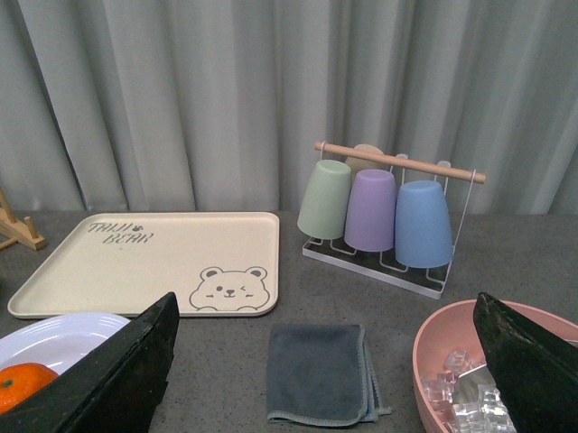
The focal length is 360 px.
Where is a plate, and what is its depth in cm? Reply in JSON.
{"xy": [57, 342], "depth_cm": 42.9}
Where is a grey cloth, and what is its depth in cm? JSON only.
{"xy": [321, 382], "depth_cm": 39.5}
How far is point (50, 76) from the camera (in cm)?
59.0
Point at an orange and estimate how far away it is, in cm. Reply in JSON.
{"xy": [21, 379], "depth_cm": 33.7}
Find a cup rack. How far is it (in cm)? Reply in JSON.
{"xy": [380, 266], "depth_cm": 57.1}
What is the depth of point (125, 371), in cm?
7.1
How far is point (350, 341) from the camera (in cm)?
43.7
